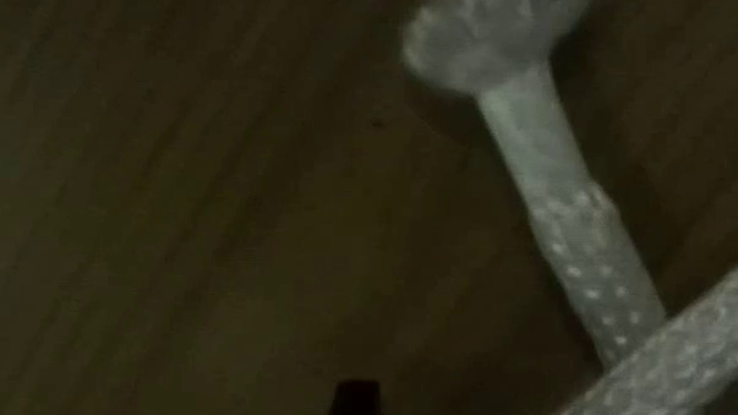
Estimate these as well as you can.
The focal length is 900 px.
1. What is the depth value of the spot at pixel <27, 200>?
The camera is 6.7 in from the spot at pixel <27, 200>.
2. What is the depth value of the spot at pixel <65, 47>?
The camera is 6.4 in from the spot at pixel <65, 47>.
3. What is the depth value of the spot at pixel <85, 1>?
The camera is 6.3 in from the spot at pixel <85, 1>.
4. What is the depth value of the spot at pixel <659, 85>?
The camera is 6.0 in from the spot at pixel <659, 85>.
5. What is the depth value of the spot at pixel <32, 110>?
The camera is 6.5 in from the spot at pixel <32, 110>.
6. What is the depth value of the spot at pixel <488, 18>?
The camera is 5.5 in from the spot at pixel <488, 18>.
